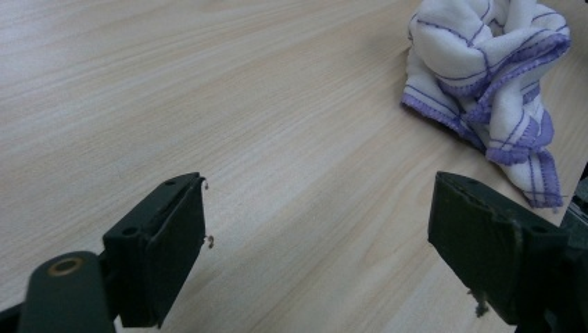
How far from the camera would you say the cloth near <488, 77> is in cm?
16.5 cm
What's the depth to the spot at <452, 135> in cm?
19.1 cm
the depth at the spot at <448, 81> in cm?
17.7 cm
